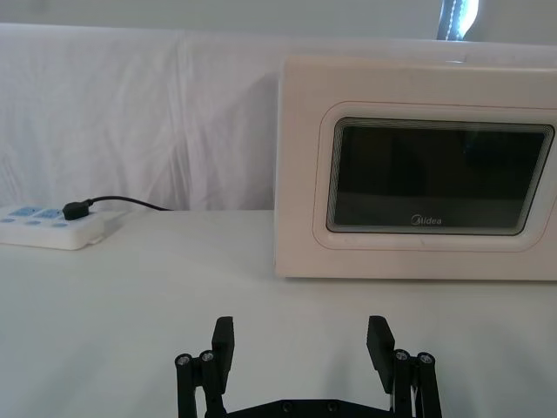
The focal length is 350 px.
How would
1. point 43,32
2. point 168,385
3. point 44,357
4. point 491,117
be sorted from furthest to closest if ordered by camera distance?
point 43,32 → point 491,117 → point 44,357 → point 168,385

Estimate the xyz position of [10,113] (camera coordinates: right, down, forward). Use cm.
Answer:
(-47.4, -16.6, 59.5)

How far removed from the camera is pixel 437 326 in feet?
1.132

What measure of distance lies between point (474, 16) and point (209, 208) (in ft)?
2.583

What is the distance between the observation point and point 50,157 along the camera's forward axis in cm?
62.6

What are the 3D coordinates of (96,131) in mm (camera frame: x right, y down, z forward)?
(-336, -141, 620)

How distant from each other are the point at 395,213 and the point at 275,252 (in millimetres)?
141

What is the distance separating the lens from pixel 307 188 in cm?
36.0

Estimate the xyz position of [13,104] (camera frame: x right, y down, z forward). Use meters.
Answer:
(-0.465, -0.181, 0.592)

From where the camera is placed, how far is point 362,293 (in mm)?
398

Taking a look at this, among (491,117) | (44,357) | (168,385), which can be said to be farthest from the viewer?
(491,117)

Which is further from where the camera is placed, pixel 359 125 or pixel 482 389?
pixel 359 125

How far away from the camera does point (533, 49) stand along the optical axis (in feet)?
2.161

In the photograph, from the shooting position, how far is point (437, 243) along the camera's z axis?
1.287 ft

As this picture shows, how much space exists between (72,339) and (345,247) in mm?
286

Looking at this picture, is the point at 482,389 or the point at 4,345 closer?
the point at 482,389

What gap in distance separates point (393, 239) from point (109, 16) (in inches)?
29.03

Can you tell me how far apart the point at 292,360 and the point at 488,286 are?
0.271 metres

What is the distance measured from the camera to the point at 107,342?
0.316 metres

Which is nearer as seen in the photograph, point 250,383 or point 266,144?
point 250,383

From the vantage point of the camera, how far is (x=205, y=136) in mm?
644

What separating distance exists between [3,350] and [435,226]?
443mm

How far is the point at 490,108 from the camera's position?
0.334 meters
